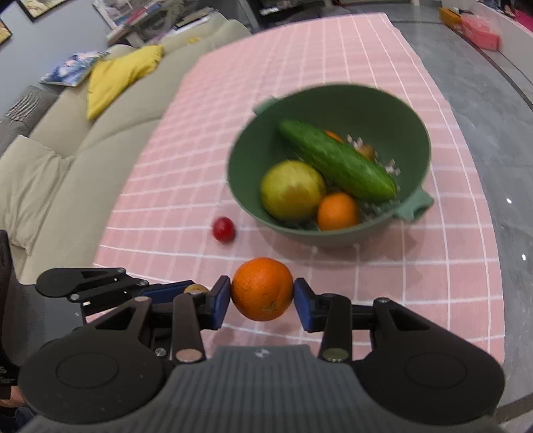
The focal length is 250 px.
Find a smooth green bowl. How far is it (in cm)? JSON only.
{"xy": [410, 133], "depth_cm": 20.3}
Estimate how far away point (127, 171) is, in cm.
51.4
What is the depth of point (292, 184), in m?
0.229
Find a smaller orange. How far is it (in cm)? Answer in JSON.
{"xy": [338, 211], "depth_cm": 21.4}
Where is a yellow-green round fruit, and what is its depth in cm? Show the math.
Position in the image: (292, 190)
Endpoints: (277, 219), (305, 163)
Size in the image = √((305 − 277)² + (219 − 163)²) = 63 px
Real size ≈ 6.1 cm
Distance = focal length × real size ÷ size in the image = 250 × 6.1 ÷ 63 = 24.2 cm
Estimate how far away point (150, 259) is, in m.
0.335
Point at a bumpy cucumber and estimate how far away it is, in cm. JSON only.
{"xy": [336, 160], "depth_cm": 21.2}
